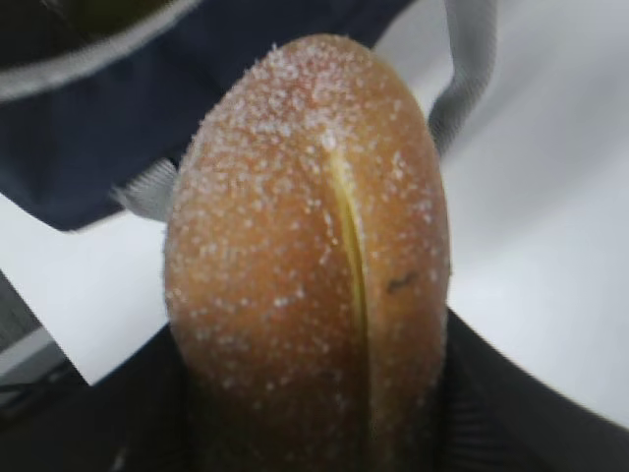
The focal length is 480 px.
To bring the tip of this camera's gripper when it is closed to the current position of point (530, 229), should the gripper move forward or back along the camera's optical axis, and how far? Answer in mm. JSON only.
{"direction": "forward", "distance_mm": 169}

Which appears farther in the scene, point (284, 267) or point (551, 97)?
point (551, 97)

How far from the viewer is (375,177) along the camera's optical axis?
7.5 cm

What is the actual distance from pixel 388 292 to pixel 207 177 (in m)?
0.035

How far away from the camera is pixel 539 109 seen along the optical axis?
0.942ft

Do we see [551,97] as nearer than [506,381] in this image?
No

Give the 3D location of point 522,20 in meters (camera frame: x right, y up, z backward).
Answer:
(0.122, 0.117, -0.288)

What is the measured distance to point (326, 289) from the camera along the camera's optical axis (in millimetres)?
74

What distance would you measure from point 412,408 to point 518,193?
0.788 feet

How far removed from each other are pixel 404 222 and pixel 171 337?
1.94 inches

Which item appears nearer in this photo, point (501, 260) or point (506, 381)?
point (506, 381)

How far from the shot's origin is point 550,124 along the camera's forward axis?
286 mm

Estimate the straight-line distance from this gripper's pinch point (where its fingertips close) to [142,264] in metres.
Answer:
0.262

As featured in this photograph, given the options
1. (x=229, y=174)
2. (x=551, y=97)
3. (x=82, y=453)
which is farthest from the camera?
(x=551, y=97)

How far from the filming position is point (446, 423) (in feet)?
0.283

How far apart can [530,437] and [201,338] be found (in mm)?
50

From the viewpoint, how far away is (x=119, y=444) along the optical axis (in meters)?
0.061

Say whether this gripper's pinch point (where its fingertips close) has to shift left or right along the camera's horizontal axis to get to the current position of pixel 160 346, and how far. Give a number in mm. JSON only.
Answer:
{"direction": "left", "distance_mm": 27}

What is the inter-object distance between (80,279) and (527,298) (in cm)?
31.2

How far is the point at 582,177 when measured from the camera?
283 millimetres

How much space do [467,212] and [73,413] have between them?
0.865 feet

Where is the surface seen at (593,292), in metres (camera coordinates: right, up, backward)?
(0.161, -0.043, -0.283)

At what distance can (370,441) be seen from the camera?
78 mm

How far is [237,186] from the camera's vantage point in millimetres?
78

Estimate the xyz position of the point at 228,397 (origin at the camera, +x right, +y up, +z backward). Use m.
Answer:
(-0.014, -0.029, -0.079)

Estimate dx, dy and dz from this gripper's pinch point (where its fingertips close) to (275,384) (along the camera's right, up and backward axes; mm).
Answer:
(-5, -1, 46)

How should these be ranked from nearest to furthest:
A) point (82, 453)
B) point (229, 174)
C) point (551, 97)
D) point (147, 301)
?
point (82, 453) < point (229, 174) < point (551, 97) < point (147, 301)
